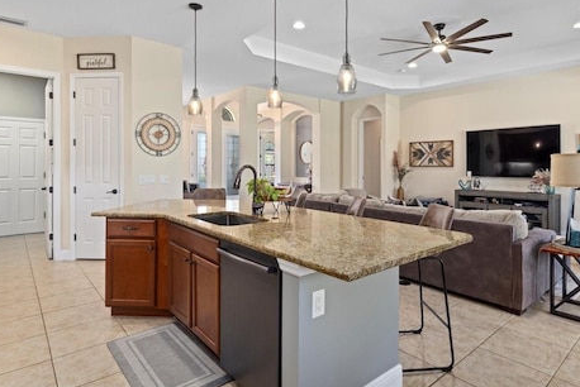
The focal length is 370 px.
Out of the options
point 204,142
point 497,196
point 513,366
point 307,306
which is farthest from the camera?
point 204,142

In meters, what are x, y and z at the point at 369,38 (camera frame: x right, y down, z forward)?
(1.15, -2.23, 5.09)

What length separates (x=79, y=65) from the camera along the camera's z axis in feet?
15.4

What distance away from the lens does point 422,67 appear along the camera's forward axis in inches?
254

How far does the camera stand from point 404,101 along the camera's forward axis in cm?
781

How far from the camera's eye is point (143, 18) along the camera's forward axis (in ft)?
13.2

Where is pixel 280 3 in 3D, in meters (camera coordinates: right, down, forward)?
(-0.09, -1.92, 3.61)

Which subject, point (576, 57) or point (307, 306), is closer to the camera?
point (307, 306)

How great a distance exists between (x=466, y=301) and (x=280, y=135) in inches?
288

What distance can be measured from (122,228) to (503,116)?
6313 millimetres

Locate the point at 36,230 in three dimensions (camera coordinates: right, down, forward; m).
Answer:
(-4.40, 0.63, 6.83)

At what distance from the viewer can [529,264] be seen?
297cm

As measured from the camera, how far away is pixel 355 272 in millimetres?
1338

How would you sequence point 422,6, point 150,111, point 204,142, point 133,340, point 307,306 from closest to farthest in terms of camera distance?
point 307,306 < point 133,340 < point 422,6 < point 150,111 < point 204,142

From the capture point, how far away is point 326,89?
7.22 metres

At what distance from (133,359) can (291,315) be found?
4.63 ft

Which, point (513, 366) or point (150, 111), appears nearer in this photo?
point (513, 366)

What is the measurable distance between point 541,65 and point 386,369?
18.6 feet

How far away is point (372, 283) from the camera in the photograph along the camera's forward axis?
1918 mm

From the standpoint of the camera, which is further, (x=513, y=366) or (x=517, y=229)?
(x=517, y=229)

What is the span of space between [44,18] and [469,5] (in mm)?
4659

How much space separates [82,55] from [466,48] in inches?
186

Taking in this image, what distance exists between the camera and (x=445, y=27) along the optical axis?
14.7 feet
